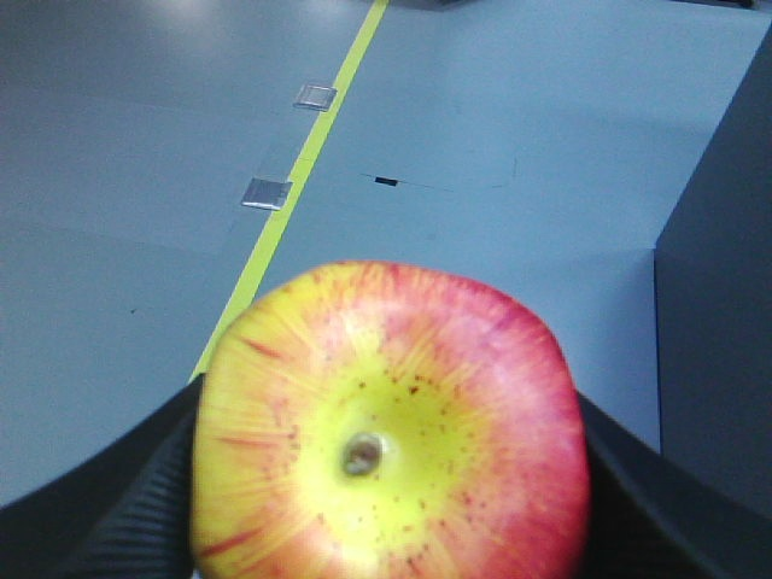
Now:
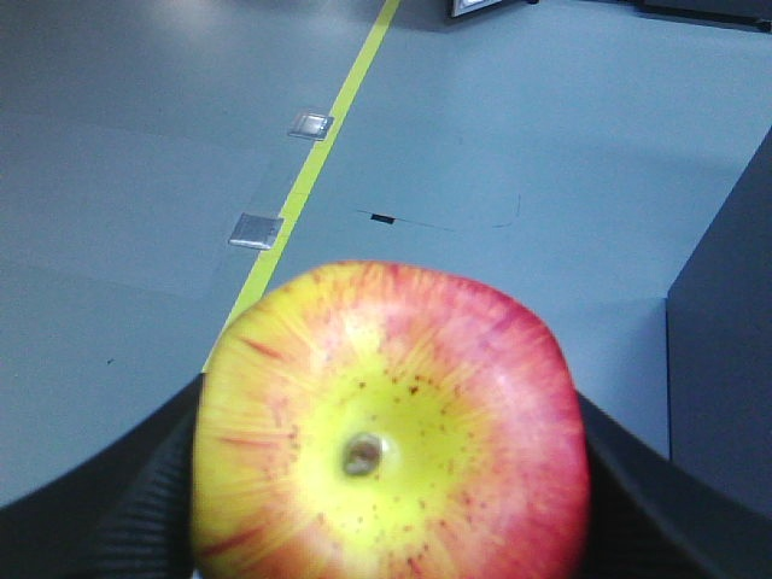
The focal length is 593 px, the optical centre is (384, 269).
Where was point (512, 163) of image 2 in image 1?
[508, 129]
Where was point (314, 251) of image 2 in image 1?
[321, 211]
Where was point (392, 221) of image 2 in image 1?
[395, 183]
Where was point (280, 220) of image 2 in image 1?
[289, 183]
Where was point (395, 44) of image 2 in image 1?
[393, 22]
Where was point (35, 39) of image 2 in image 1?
[45, 20]
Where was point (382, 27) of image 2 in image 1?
[381, 6]
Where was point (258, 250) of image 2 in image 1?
[269, 210]
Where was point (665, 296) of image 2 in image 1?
[653, 247]
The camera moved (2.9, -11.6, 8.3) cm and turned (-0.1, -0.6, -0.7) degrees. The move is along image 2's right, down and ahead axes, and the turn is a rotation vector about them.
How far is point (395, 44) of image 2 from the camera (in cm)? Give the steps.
Same point in image 1: (393, 22)
Lens distortion: small
Without the rotation = (393, 22) rotated by (0.1, 0.6, 0.7) degrees = (402, 21)
Disparity in y = 21 − 44 = -23 px
Pixels from centre = 21 − 269 = -248 px
Depth = (focal length × move down − pixels from centre × move ahead) / disparity = (593 × (-11.6) − (-248) × 8.3) / (-23) = (-6878.8 − (-2058.4)) / (-23) = -4820.4 / (-23) = 209.6 cm
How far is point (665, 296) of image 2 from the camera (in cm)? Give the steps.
Same point in image 1: (653, 247)
Lens distortion: small
Without the rotation = (653, 247) rotated by (0.1, 0.6, 0.7) degrees = (661, 249)
Disparity in y = 249 − 296 = -47 px
Pixels from centre = 249 − 269 = -20 px
Depth = (focal length × move down − pixels from centre × move ahead) / disparity = (593 × (-11.6) − (-20) × 8.3) / (-47) = (-6878.8 − (-166)) / (-47) = -6712.8 / (-47) = 142.8 cm
